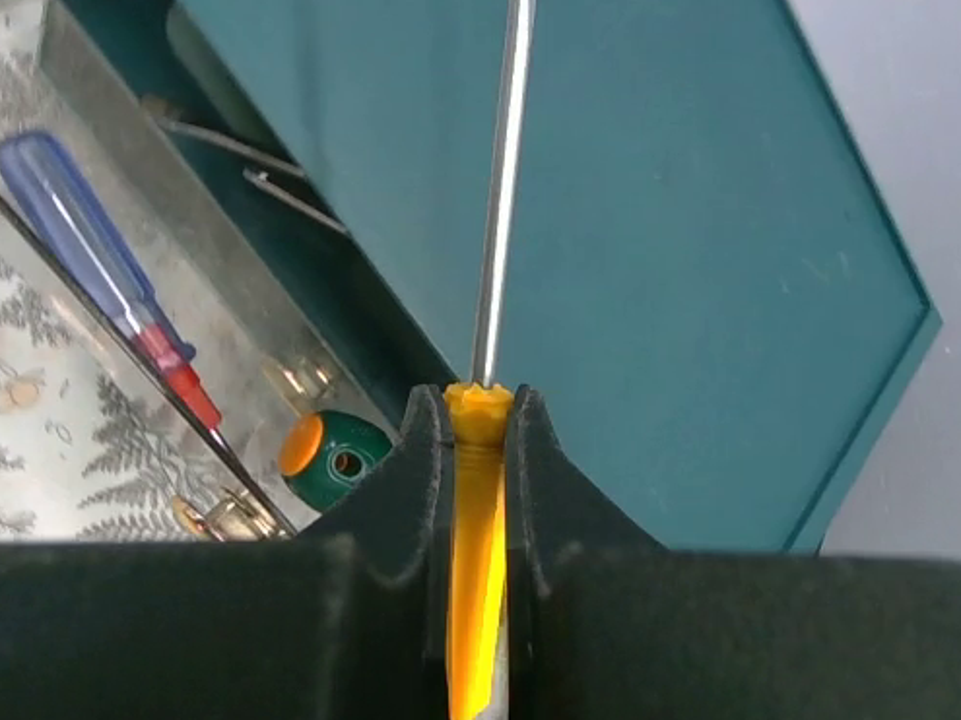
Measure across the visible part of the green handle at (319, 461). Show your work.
Real size ≈ 3.2 cm
Endpoints: (291, 490), (362, 419)
Size in the image = √((362 − 291)² + (490 − 419)²) = 100 px
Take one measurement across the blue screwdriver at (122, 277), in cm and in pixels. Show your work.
Real size ≈ 1.7 cm
Endpoints: (91, 297), (140, 266)
Size in the image = √((140 − 91)² + (297 − 266)²) = 58 px
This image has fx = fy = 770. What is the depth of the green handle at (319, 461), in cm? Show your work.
Depth = focal length × real size / size in the image = 770 × 3.2 / 100 = 24.6 cm
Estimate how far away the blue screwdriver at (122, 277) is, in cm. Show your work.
Depth = focal length × real size / size in the image = 770 × 1.7 / 58 = 22.6 cm
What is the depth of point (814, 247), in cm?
32.6
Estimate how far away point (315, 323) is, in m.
0.28
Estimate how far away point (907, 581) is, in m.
0.03
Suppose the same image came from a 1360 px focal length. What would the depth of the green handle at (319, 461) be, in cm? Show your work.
Depth = focal length × real size / size in the image = 1360 × 3.2 / 100 = 43.5 cm
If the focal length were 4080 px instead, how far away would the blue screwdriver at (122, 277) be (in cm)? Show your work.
Depth = focal length × real size / size in the image = 4080 × 1.7 / 58 = 119.6 cm
